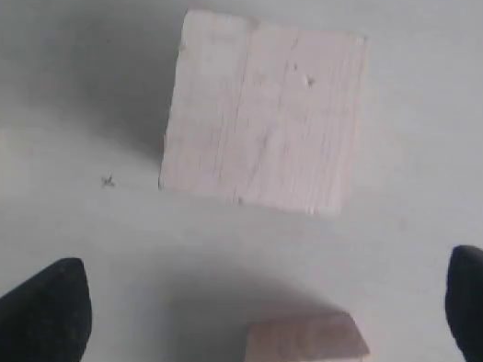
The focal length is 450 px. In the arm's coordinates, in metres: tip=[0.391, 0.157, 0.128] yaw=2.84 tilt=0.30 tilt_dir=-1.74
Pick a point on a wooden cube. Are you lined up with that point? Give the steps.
Wooden cube: pixel (262, 127)
Where the gripper would land: (268, 202)
Offset right in the picture ≈ -0.003 m
Offset up in the picture ≈ 0.043 m
Picture right, in the arm's axes = (cos(yaw), sin(yaw)) = (cos(2.84), sin(2.84)) = (-0.955, 0.297)
Picture up, in the arm's axes = (-sin(yaw), cos(yaw)) = (-0.297, -0.955)
Move = offset right × picture right + offset up × picture up = -0.003 × (-0.955, 0.297) + 0.043 × (-0.297, -0.955) = (-0.010, -0.042) m
Target = tip + move = (0.391, 0.157) + (-0.010, -0.042) = (0.381, 0.115) m
Distance to move = √((-0.010)² + (-0.042)²) = 0.043 m
Lined up (within 0.02 m)? 0.043 ≥ 0.02, so no
